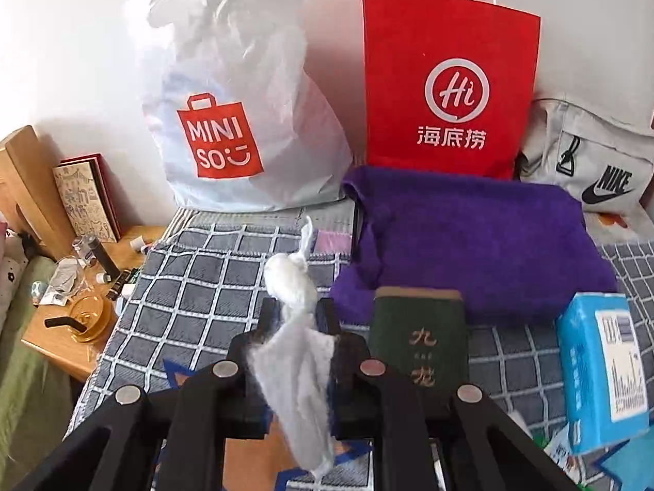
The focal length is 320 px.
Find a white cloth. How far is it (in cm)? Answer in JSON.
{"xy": [290, 366], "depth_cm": 8.4}
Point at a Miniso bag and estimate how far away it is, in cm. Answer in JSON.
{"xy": [248, 135], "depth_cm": 31.5}
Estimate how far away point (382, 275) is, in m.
0.330
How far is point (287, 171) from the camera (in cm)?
36.1
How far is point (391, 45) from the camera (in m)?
0.307
